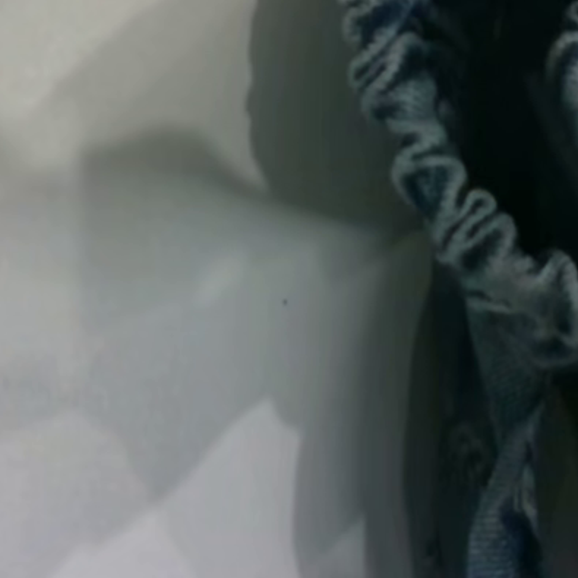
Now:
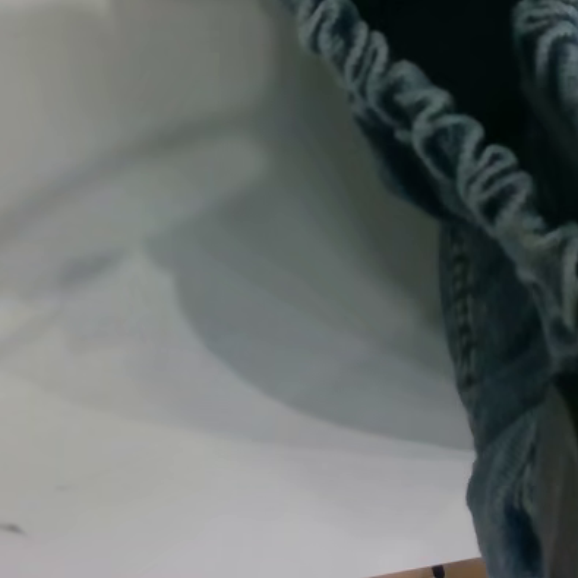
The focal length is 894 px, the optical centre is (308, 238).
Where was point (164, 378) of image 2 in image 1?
out of view
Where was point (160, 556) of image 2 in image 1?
out of view
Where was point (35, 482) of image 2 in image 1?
out of view
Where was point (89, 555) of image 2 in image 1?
out of view
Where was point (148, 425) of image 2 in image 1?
out of view
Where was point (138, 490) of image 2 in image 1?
out of view
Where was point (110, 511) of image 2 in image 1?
out of view
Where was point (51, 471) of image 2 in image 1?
out of view
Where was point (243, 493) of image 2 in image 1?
out of view
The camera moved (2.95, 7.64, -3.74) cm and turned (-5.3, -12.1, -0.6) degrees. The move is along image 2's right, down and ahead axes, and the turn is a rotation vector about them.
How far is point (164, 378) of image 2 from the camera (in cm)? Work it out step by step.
Match in image 1: out of view, so can't triangulate
Estimated depth ~ 22.0 cm
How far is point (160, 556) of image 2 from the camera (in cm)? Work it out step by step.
Match in image 1: out of view, so can't triangulate
Estimated depth ~ 24.6 cm
